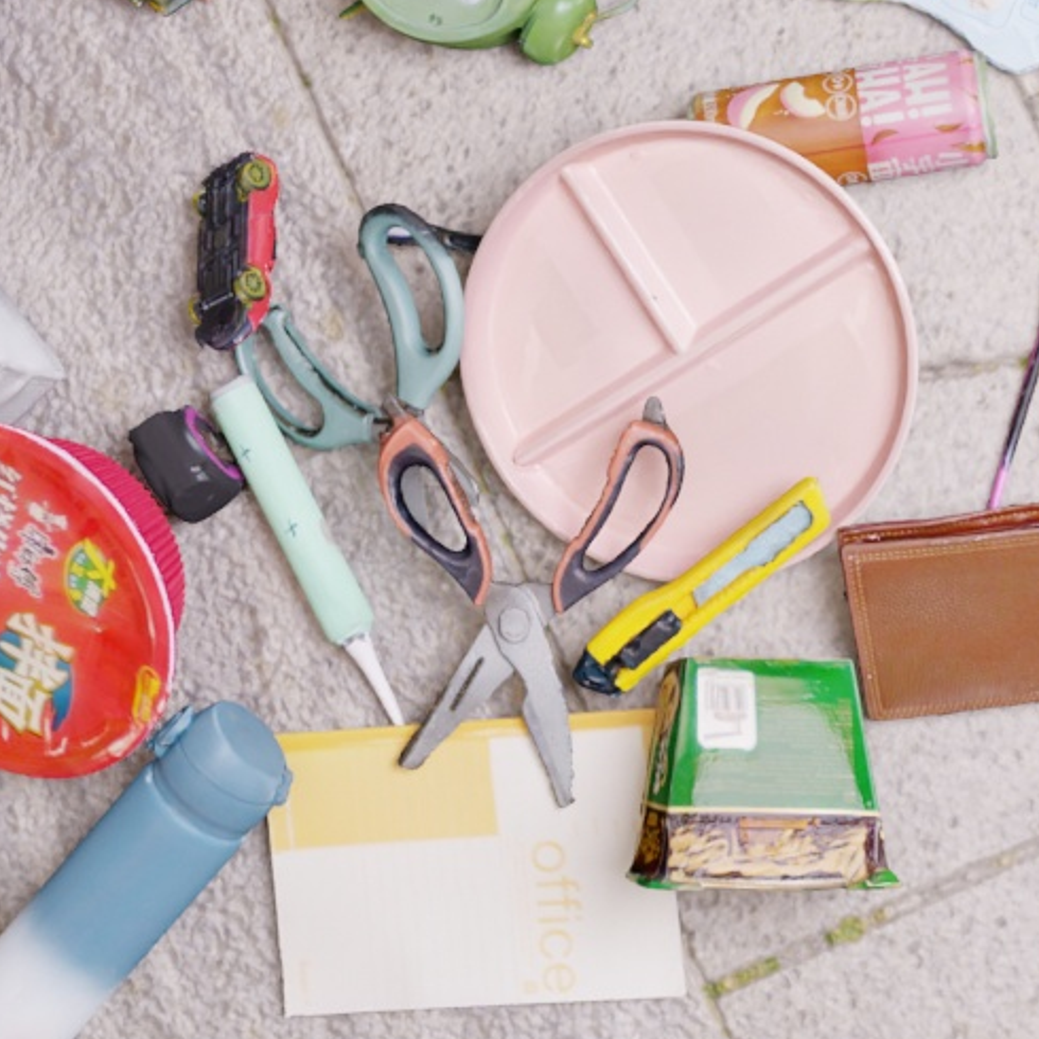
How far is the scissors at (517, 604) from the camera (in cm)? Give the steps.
Opposite edges: (416, 417), (416, 768)
Actual size across the view ≈ 17.2 cm
Size in the image = 768 − 417 = 351 px
Focal length ≈ 1950 px
Depth = focal length × actual size ÷ size in the image = 1950 × 17.2 ÷ 351 = 95.6 cm
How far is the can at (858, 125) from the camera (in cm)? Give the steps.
Opposite edges: (688, 115), (976, 68)
Actual size across the view ≈ 14.4 cm
Size in the image = √((976 − 688)² + (115 − 68)²) = 292 px
Depth = focal length × actual size ÷ size in the image = 1950 × 14.4 ÷ 292 = 96.2 cm
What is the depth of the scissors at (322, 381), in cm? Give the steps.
Opposite edges: (470, 236), (280, 430)
Actual size across the view ≈ 13.6 cm
Size in the image = √((470 − 280)² + (430 − 236)²) = 272 px
Depth = focal length × actual size ÷ size in the image = 1950 × 13.6 ÷ 272 = 97.5 cm
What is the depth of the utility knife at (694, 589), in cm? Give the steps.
Opposite edges: (579, 686), (822, 492)
Actual size across the view ≈ 14.8 cm
Size in the image = √((822 − 579)² + (686 − 492)²) = 311 px
Depth = focal length × actual size ÷ size in the image = 1950 × 14.8 ÷ 311 = 92.8 cm
